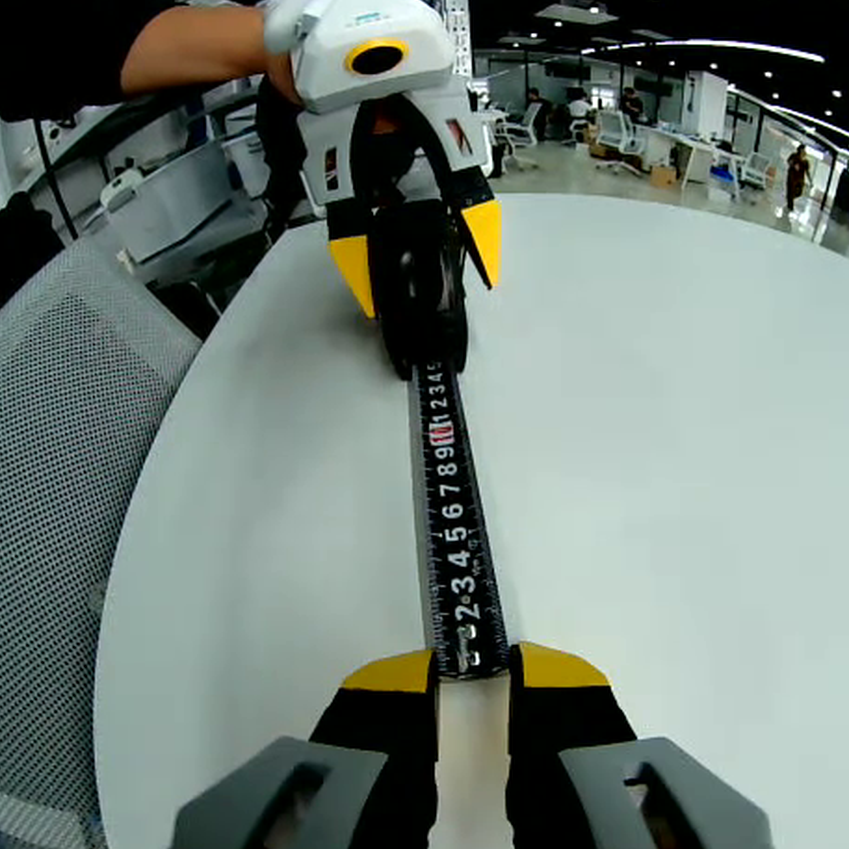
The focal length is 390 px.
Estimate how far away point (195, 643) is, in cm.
12.0
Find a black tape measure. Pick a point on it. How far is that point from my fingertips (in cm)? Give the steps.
Where the fingertips would meet: pixel (487, 634), depth: about 12.5 cm
Black tape measure: pixel (469, 640), depth: about 10.9 cm
Forward = object depth - fingertip depth = 10.9 - 12.5 = -1.6 cm
Right of the fingertips: about -0.6 cm
Down from the fingertips: about -0.6 cm
Total distance = sqrt(forward^2 + right^2 + down^2) = sqrt((-1.6)^2 + (-0.6)^2 + (-0.6)^2) = 1.8 cm
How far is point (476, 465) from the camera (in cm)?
16.7
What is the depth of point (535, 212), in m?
0.393
